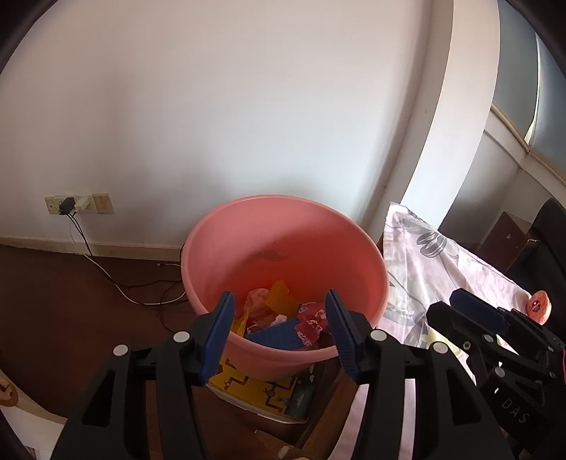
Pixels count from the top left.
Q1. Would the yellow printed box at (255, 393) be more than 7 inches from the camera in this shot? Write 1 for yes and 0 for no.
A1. 1

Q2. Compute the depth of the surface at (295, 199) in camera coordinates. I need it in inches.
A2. Around 12.0 inches.

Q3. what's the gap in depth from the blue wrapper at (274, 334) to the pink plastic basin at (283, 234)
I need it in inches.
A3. Something like 2.2 inches.

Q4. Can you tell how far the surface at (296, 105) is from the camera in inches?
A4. The camera is 20.0 inches from the surface at (296, 105).

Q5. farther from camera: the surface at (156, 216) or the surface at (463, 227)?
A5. The surface at (463, 227).

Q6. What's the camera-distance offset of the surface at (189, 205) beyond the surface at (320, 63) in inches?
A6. It's 10.0 inches deeper.

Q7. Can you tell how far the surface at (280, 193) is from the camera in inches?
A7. I'd say 27.3 inches.

